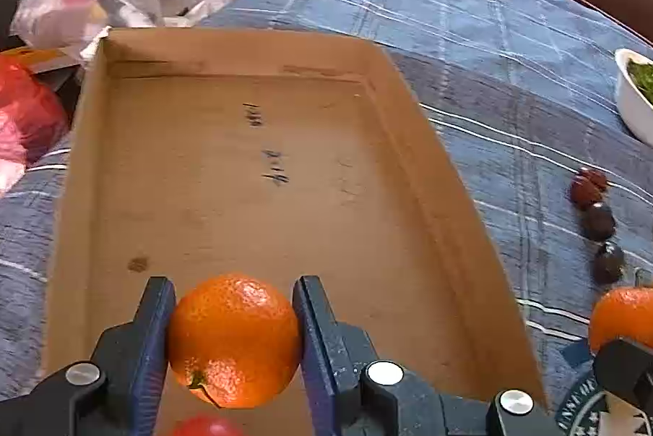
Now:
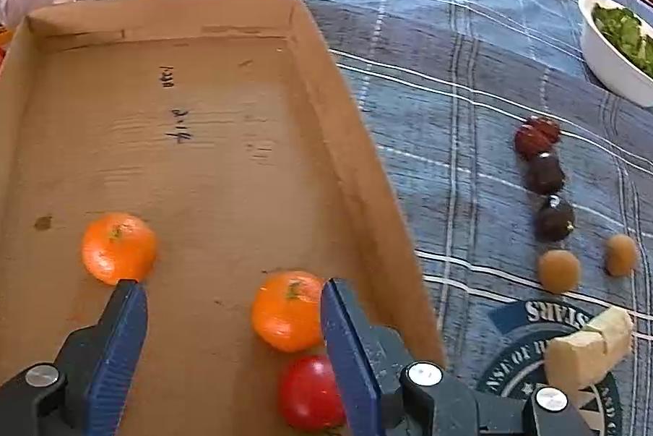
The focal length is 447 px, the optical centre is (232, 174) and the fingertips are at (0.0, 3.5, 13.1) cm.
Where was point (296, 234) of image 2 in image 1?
[393, 279]
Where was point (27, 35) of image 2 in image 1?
[102, 59]
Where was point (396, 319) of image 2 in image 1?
[495, 359]
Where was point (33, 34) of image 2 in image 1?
[107, 58]
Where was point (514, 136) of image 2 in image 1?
[570, 186]
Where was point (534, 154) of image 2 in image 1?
[588, 203]
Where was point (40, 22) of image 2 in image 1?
[117, 46]
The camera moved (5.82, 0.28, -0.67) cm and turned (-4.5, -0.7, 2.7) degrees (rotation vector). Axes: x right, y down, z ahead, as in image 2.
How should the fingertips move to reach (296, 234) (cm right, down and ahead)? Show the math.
In image 1: (393, 279)
Lens distortion: too large to triangulate
Depth by eye ≈ 22.9 cm
Right of the camera = (x - centre x) * depth / focal length = (296 - 232) * 22.9 / 447 = 3.3 cm
Down from the camera = (y - centre y) * depth / focal length = (234 - 174) * 22.9 / 447 = 3.1 cm
Offset = (right, down, depth) - fingertips = (3.3, 3.1, 22.9) - (0.0, 3.5, 13.1) = (3.3, -0.4, 9.8) cm
Between the fingers? no
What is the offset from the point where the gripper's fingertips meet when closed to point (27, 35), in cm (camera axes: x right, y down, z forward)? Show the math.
In image 1: (102, 59)
Lens distortion: too large to triangulate
Depth by eye ≈ 28.6 cm
Right of the camera ≈ -14.7 cm
Down from the camera ≈ -9.9 cm
Offset = (right, down, depth) - fingertips = (-14.7, -9.9, 28.6) - (0.0, 3.5, 13.1) = (-14.7, -13.4, 15.5) cm
Between the fingers? no
